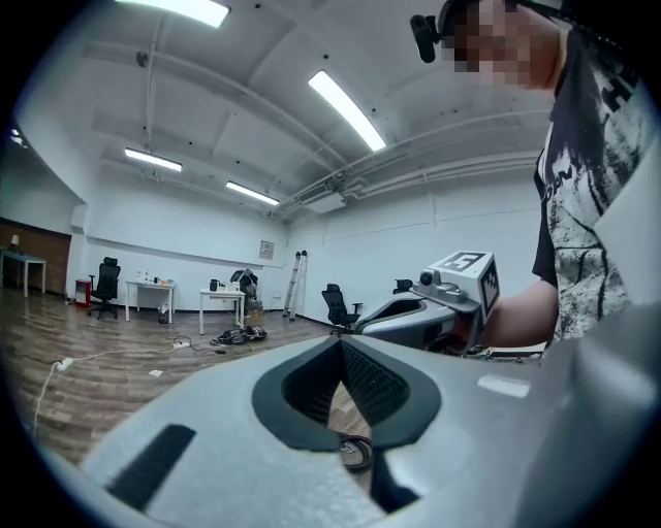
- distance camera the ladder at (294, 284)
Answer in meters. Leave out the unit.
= 4.29
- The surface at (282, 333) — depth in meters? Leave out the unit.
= 2.88
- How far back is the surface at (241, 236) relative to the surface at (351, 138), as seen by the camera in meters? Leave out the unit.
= 1.88
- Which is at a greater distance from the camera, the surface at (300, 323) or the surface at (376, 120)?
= surface at (300, 323)
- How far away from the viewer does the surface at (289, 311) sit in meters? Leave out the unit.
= 4.26
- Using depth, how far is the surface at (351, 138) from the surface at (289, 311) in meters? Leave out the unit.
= 4.38
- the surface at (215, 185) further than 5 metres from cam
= nope
